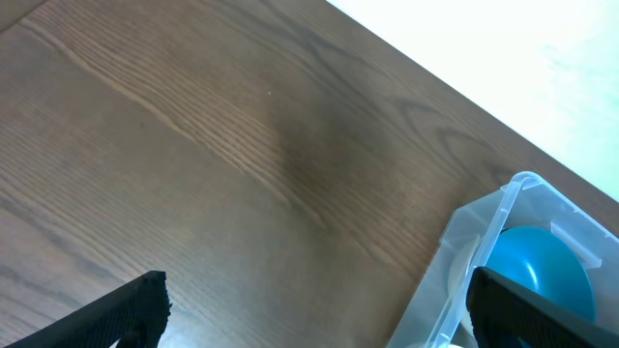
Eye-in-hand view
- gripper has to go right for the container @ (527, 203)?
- yes
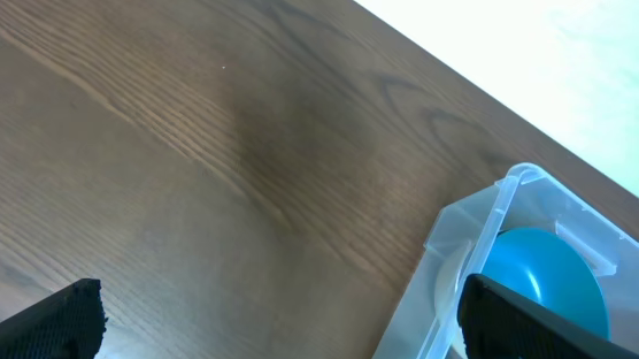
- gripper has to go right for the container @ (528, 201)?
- yes
